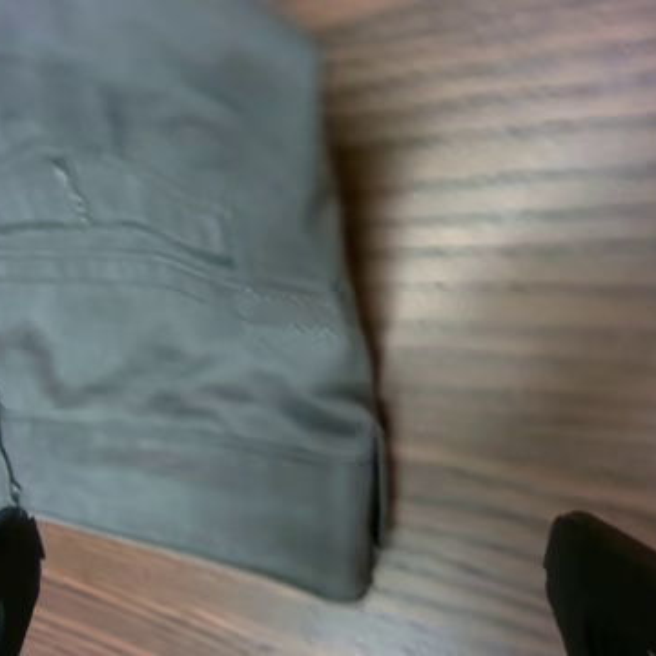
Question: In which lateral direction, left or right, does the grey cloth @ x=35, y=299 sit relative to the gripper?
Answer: Going by the photo, left.

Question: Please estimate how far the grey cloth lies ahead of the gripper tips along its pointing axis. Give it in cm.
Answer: Close to 12.0 cm.

